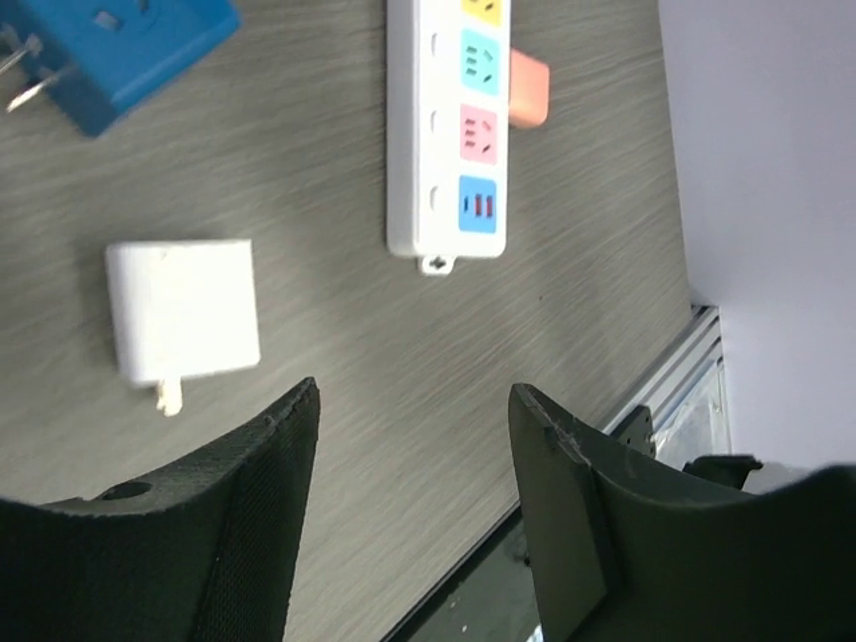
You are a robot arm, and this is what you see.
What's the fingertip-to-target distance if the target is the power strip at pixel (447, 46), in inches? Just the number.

8.9

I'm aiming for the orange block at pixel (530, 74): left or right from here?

right

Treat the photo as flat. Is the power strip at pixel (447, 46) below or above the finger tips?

above

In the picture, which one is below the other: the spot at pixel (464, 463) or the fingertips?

the spot at pixel (464, 463)

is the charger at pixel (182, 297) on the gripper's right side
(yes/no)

no

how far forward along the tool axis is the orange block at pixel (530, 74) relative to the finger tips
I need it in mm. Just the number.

266

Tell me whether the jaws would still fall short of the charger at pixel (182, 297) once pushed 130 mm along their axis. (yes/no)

no

